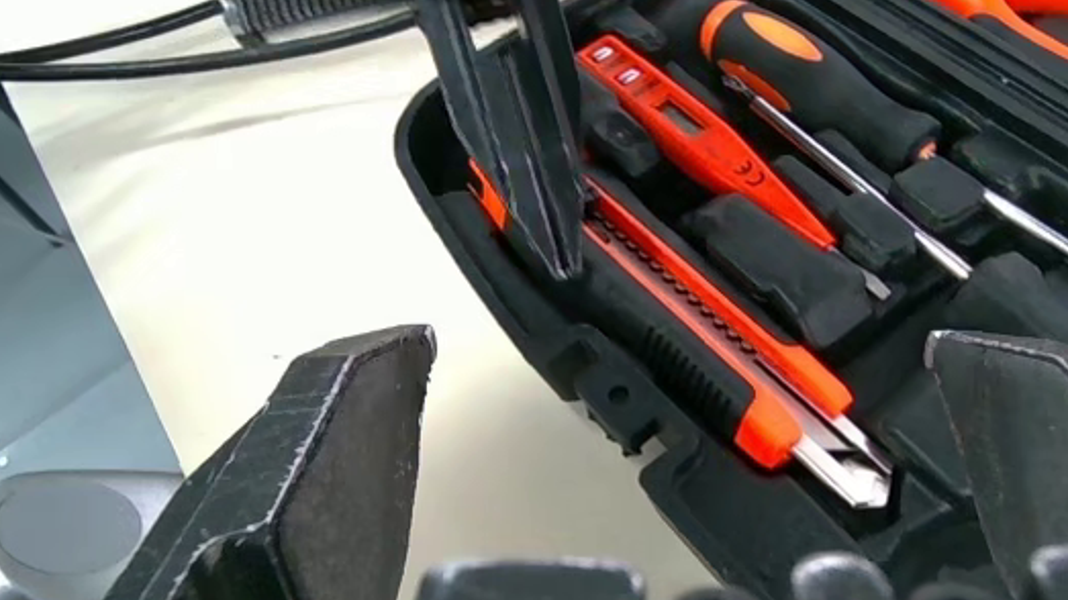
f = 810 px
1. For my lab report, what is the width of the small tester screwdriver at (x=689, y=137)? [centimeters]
1.8 cm
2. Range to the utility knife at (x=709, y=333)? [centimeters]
18.8 cm
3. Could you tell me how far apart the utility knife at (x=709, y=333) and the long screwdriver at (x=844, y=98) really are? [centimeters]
8.6 cm
